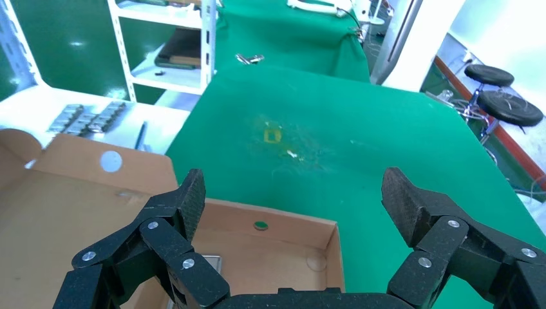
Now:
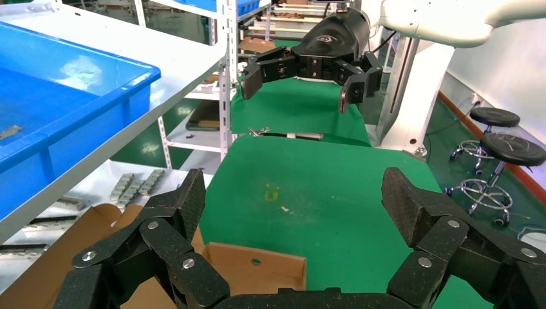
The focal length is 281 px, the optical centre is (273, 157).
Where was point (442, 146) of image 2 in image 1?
hidden
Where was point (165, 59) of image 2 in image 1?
out of view
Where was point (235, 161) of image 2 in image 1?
[222, 92]
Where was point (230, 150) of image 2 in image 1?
[214, 79]
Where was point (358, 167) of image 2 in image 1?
[378, 108]
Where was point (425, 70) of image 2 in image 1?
[435, 12]
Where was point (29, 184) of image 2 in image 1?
out of view
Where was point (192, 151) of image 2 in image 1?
[164, 92]
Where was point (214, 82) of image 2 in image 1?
[189, 5]
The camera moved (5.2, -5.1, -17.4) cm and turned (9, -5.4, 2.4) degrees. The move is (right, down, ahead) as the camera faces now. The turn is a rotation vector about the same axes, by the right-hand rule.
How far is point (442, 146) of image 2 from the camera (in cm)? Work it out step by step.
Same point in image 1: hidden, so can't triangulate
Depth by eye ≈ 250.6 cm
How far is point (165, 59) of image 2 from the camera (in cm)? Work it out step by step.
Same point in image 1: out of view, so can't triangulate
Depth by eye ≈ 60.1 cm
